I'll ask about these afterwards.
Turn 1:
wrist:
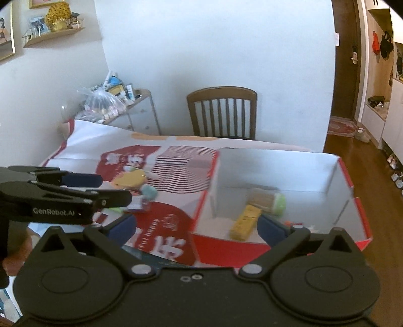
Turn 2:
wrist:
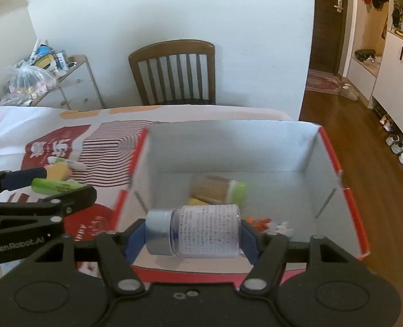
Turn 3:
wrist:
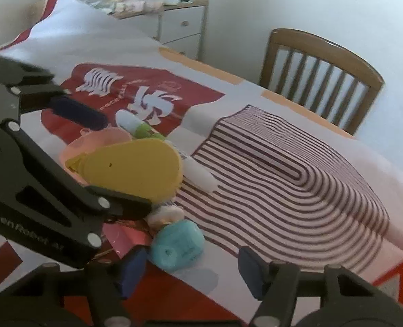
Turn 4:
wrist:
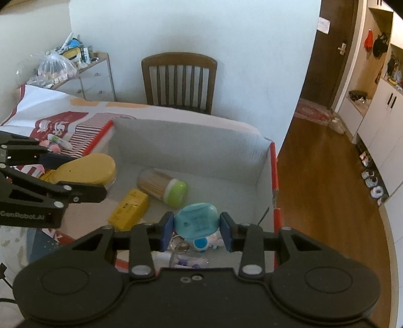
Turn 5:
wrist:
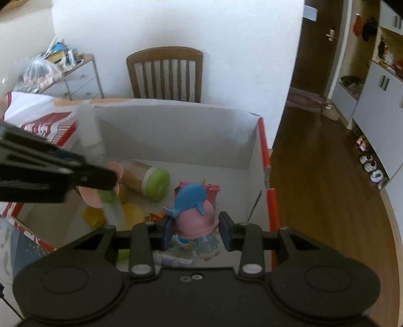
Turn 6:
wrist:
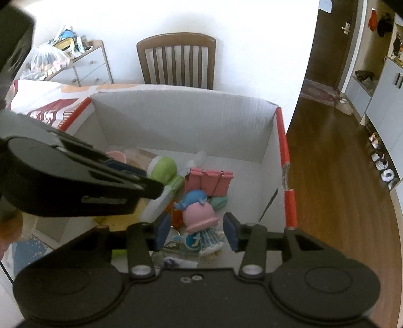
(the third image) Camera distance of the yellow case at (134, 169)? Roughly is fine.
about 173mm

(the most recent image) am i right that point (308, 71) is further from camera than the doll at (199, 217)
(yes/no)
yes

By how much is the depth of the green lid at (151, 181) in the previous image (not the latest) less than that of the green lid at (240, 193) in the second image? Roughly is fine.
55mm

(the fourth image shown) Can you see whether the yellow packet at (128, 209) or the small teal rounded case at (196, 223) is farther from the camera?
the yellow packet

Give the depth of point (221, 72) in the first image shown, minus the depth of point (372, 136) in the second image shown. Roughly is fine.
-468mm

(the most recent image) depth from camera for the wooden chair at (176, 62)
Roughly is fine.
about 977mm

